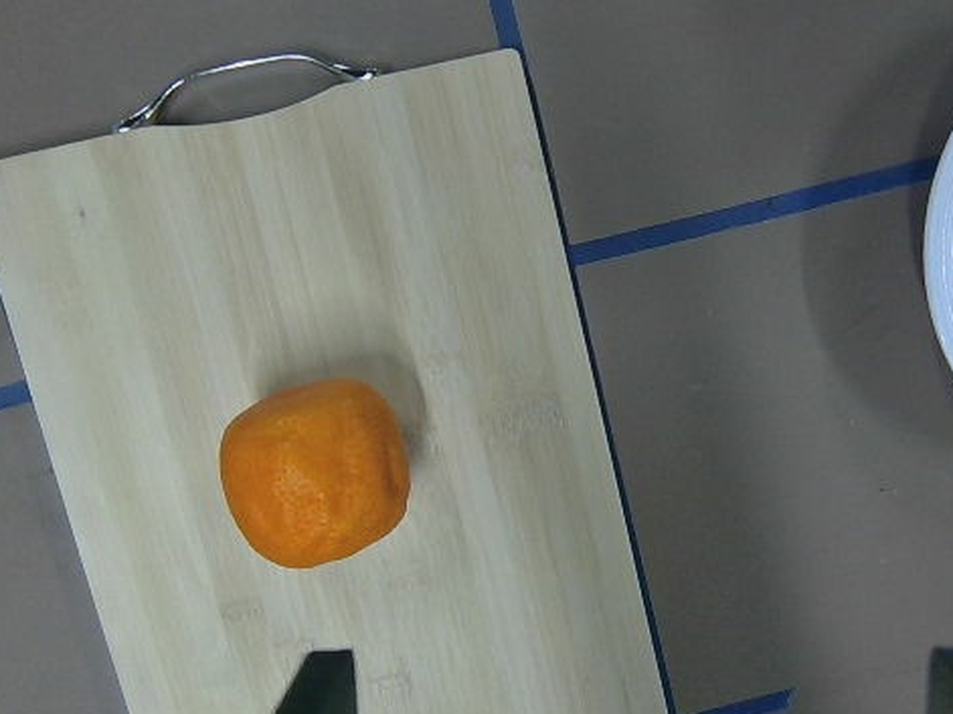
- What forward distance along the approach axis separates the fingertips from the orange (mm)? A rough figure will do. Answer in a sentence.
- The approach depth from the fingertips to the orange is about 195 mm.
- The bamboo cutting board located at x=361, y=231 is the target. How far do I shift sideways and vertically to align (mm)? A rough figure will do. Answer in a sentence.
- To point right at the bamboo cutting board, I need to shift 103 mm to the left and 75 mm up.
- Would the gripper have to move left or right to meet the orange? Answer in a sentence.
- The orange lies to the gripper's left.
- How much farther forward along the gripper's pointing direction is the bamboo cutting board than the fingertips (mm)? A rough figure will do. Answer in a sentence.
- Moving straight along its axis, the tool tip reaches the level of the bamboo cutting board after 264 mm.
